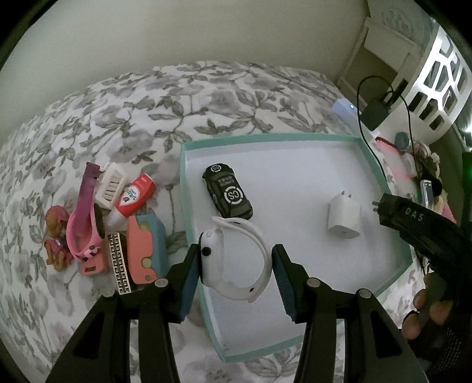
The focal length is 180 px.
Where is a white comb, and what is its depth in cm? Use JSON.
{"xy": [110, 185], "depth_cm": 17.4}
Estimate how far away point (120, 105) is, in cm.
26.1
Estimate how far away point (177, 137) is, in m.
0.236
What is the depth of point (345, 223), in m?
0.176
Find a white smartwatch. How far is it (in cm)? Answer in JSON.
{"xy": [238, 259], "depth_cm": 17.8}
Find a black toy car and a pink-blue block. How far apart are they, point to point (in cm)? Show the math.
Black toy car: at (227, 191), depth: about 17.5 cm
Pink-blue block: at (147, 247), depth: about 15.6 cm
Difference in the image plane: about 9.4 cm
Depth difference = 17.5 - 15.6 = 1.9 cm
Distance = sqrt(difference in the image plane^2 + depth difference^2) = sqrt(9.4^2 + 1.9^2) = 9.6 cm
